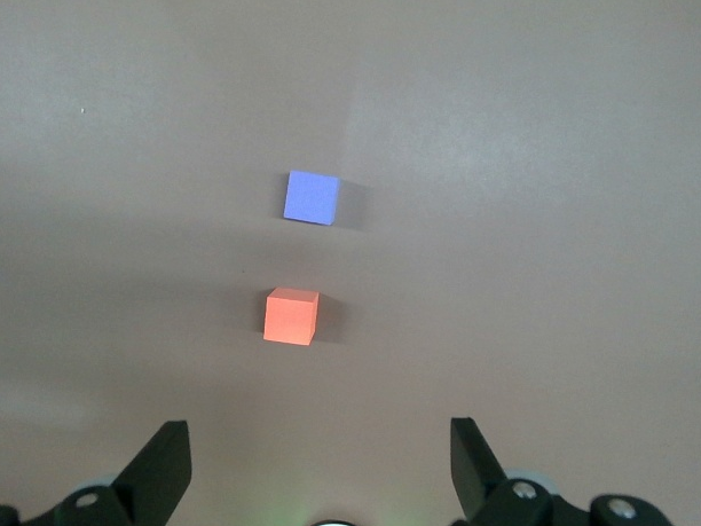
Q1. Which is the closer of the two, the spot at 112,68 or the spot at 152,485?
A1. the spot at 152,485

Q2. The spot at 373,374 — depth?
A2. about 66.1 centimetres

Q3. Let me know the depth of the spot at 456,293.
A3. about 63.3 centimetres

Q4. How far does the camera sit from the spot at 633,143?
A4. about 58.3 centimetres

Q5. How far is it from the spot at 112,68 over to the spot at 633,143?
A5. about 71.3 centimetres

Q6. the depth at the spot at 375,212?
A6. about 62.0 centimetres

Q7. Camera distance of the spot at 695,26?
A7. about 55.5 centimetres

